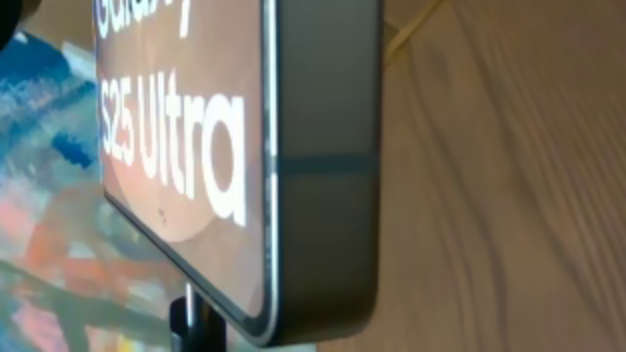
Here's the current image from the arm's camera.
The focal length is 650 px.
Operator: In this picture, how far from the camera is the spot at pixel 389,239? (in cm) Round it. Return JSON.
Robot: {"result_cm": 60}
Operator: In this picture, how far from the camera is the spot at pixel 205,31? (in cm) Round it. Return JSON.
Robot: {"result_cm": 6}
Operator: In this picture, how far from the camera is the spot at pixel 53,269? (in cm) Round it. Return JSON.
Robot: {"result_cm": 102}
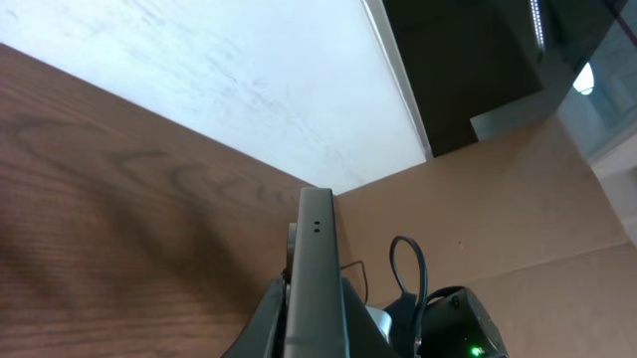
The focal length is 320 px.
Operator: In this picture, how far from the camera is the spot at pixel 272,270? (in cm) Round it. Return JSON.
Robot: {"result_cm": 66}
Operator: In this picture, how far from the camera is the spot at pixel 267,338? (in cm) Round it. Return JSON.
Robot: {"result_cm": 6}
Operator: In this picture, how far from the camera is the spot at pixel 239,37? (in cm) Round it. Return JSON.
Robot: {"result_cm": 42}
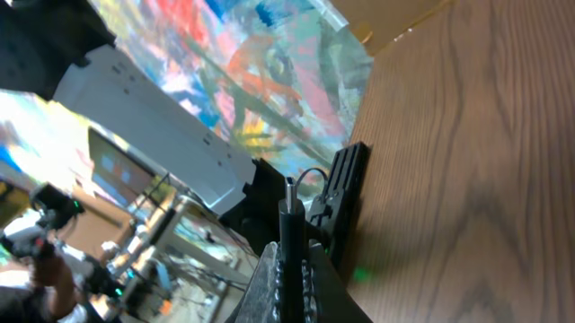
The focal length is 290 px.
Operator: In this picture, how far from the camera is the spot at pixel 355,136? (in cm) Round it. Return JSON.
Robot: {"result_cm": 55}
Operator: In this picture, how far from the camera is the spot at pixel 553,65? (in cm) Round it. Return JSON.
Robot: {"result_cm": 31}
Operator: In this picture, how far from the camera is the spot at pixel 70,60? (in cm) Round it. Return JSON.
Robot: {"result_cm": 24}
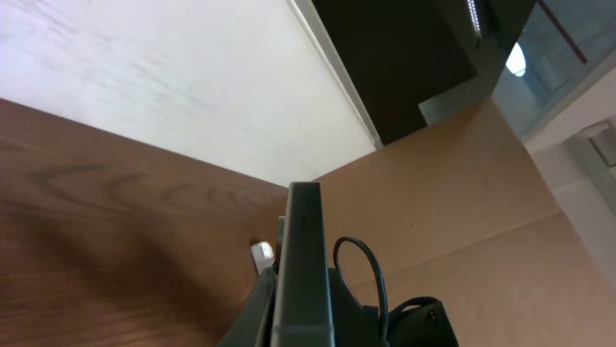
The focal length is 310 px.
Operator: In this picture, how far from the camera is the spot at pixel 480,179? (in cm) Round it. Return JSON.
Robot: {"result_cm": 98}
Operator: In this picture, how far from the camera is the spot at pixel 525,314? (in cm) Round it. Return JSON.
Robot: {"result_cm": 87}
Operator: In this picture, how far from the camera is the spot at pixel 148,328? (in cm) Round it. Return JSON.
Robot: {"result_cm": 43}
